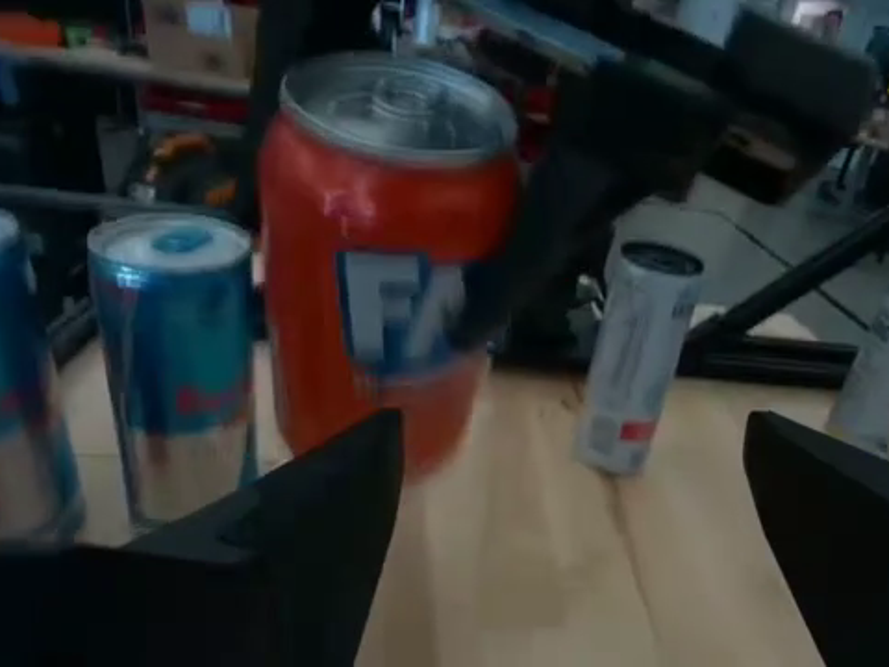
For alignment with the held can at column 384, row 278, the direction of travel is left.
Counting only the direction the gripper points, the held can at column 384, row 278 is ahead of the jaw tips by 32 millimetres.
